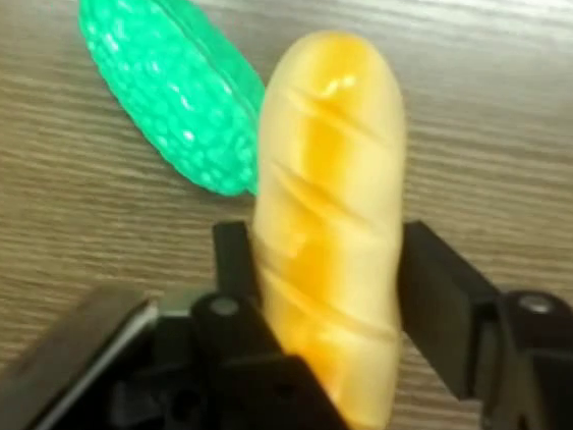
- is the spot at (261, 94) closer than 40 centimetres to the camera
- Yes.
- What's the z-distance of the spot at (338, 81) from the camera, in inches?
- It's 5.9 inches away.
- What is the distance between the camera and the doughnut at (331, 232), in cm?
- Roughly 15.0 centimetres from the viewpoint.
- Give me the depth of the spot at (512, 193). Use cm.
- 28.2 centimetres or so.
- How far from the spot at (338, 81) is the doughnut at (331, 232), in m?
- About 0.030 metres apart.
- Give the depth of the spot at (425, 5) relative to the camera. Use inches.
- Roughly 10.9 inches.
